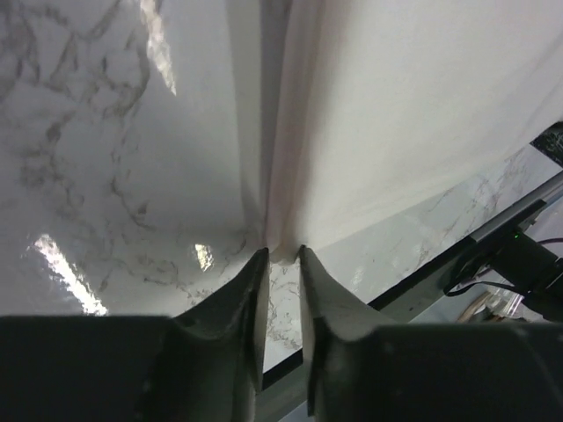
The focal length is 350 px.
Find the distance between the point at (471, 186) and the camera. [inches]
10.9 inches

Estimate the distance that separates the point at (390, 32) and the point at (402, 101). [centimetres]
3.6 centimetres

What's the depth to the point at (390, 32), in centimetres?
11.3 centimetres

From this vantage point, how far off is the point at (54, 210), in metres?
0.088 metres

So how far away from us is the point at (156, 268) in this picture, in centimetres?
12.4 centimetres

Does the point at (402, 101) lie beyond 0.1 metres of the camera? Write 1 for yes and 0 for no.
1

